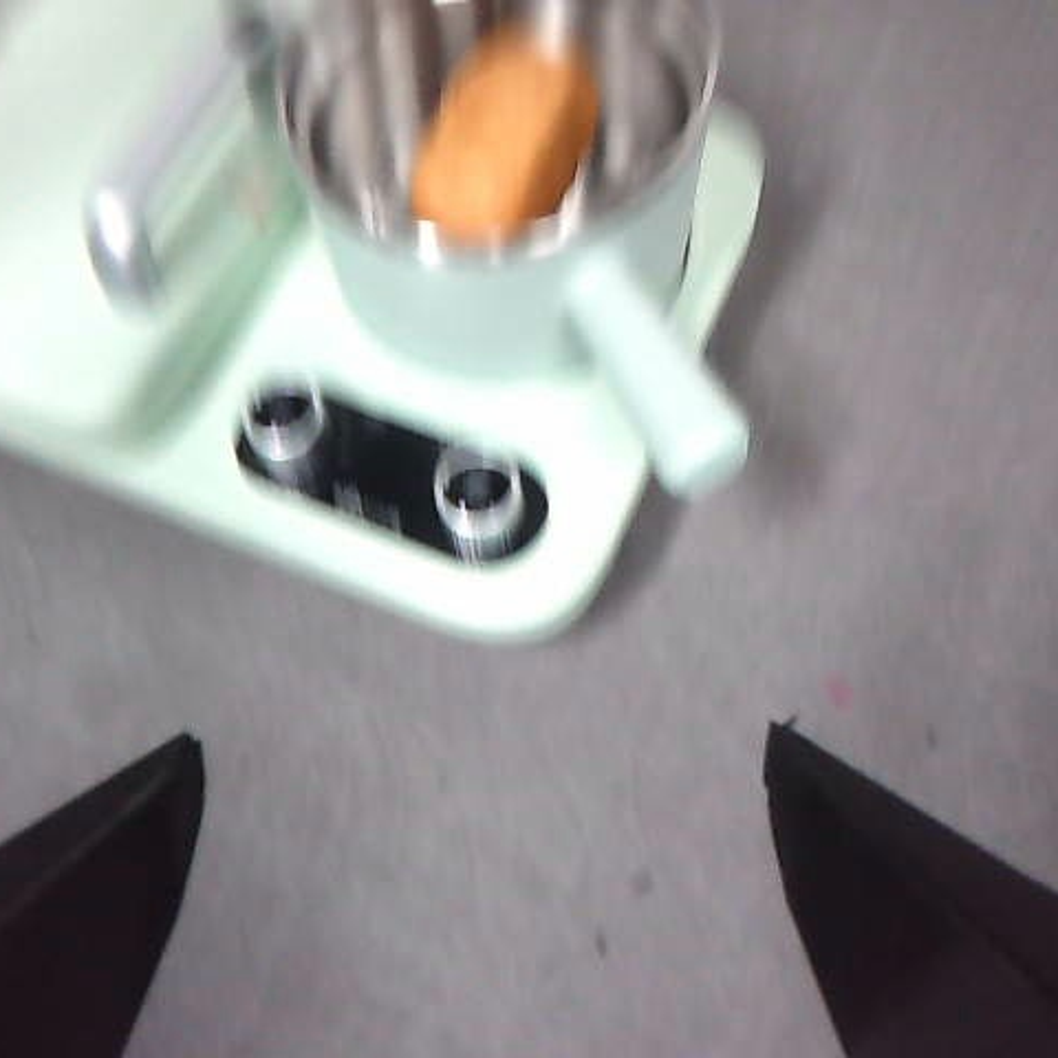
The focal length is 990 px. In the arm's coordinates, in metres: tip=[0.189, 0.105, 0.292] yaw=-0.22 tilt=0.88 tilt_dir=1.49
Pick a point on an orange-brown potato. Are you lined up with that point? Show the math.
Orange-brown potato: pixel (512, 133)
Going straight down, the gripper lands at: (596, 965)
Error right in the picture ≈ -0.011 m
Error up in the picture ≈ 0.257 m
Picture right, in the arm's axes = (cos(yaw), sin(yaw)) = (cos(-0.22), sin(-0.22)) = (0.976, -0.218)
Picture up, in the arm's axes = (-sin(yaw), cos(yaw)) = (0.218, 0.976)
Move = error right * picture right + error up * picture up = -0.011 * (0.976, -0.218) + 0.257 * (0.218, 0.976) = (0.045, 0.253) m
Target = tip + move = (0.189, 0.105) + (0.045, 0.253) = (0.234, 0.358) m
Length of the move = sqrt(0.045^2 + 0.253^2) = 0.257 m
Lined up (within 0.02 m)? 0.257 >= 0.02, so no
